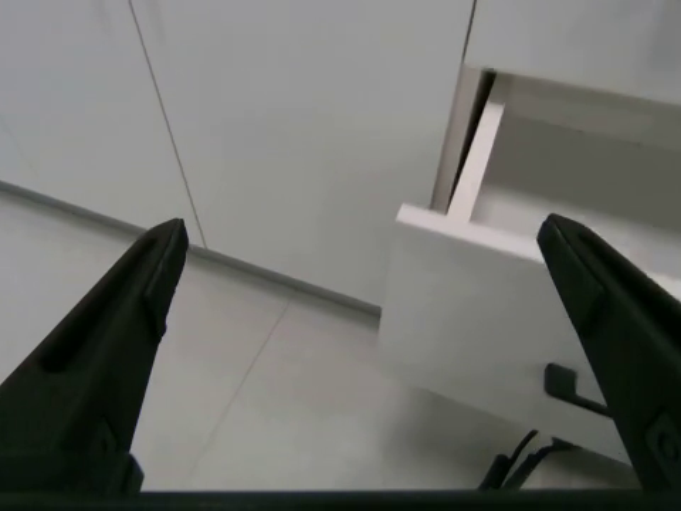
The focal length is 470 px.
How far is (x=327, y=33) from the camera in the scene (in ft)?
1.579

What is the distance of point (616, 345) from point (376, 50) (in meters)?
0.442

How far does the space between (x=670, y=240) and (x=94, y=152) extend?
32.65 inches

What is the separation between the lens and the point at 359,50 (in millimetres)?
482

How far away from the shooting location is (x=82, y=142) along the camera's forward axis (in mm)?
740

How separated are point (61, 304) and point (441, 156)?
0.744m

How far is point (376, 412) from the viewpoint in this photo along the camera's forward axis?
737 mm

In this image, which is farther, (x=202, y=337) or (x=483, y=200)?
(x=202, y=337)

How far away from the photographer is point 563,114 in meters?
0.644

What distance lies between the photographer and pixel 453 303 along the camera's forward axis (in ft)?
1.159

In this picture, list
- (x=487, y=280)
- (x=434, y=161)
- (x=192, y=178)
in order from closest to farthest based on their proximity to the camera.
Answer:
1. (x=487, y=280)
2. (x=434, y=161)
3. (x=192, y=178)

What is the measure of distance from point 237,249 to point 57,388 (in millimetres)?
718

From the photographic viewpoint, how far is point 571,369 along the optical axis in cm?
35.8

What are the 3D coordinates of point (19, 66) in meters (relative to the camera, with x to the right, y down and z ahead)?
(-0.481, -0.284, 0.679)

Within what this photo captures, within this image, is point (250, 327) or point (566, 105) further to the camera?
point (250, 327)

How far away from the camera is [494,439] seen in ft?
2.331

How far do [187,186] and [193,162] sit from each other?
0.053 metres

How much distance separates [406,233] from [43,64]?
0.642m

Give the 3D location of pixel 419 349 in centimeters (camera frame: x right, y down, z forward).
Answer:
(7.1, 8.5, 41.8)

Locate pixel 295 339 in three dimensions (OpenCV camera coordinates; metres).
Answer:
(-0.080, 0.149, 0.813)

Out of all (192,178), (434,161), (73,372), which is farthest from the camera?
(192,178)

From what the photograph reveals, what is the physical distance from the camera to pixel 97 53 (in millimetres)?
609

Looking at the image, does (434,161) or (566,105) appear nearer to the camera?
(434,161)
